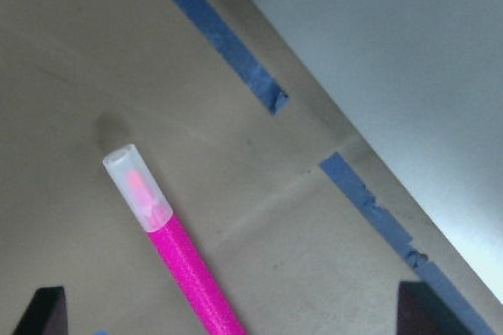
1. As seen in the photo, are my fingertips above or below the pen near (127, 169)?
below
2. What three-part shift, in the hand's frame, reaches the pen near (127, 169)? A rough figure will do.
38 millimeters left, 20 millimeters up, 72 millimeters forward
